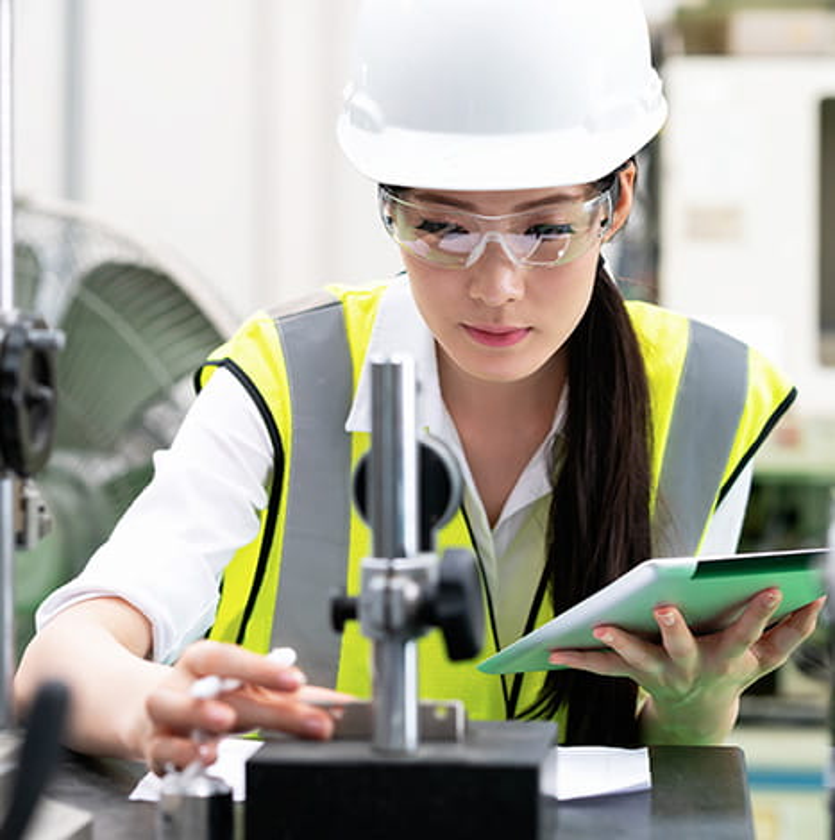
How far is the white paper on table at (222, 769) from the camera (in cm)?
194.7
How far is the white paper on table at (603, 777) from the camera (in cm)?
194.2
